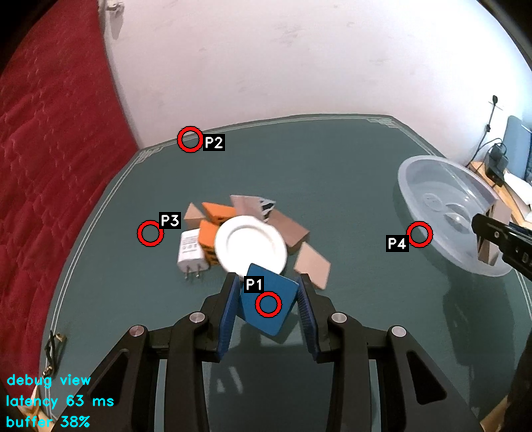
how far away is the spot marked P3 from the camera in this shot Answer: It's roughly 10.1in from the lens.
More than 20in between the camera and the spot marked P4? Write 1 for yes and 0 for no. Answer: 0
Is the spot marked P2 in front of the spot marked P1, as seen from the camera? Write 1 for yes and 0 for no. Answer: 0
